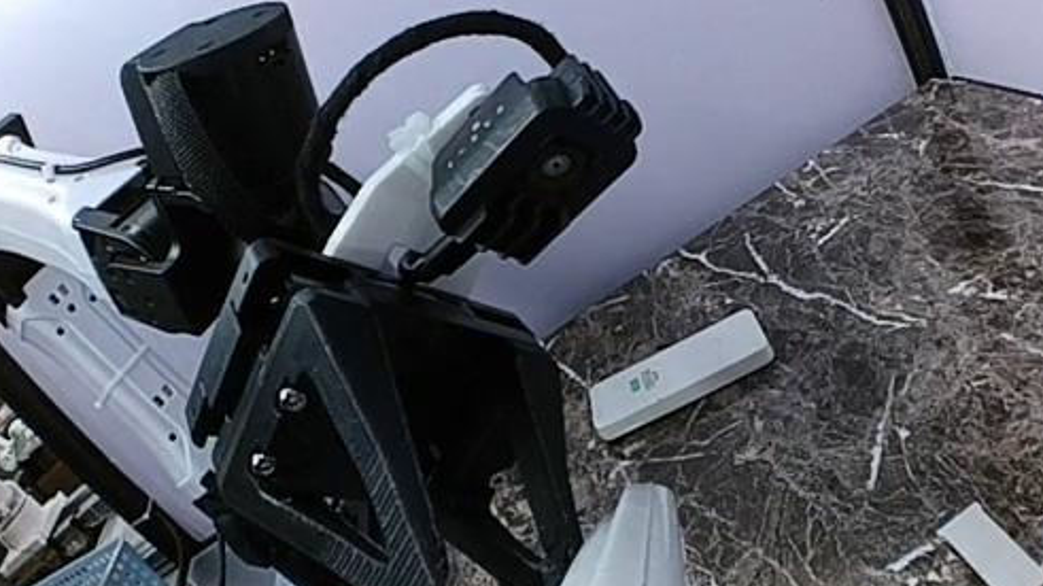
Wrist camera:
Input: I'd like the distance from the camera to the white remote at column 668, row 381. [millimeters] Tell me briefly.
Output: Roughly 515 millimeters.
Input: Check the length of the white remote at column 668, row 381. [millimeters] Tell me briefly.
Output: Around 137 millimeters, longest side.
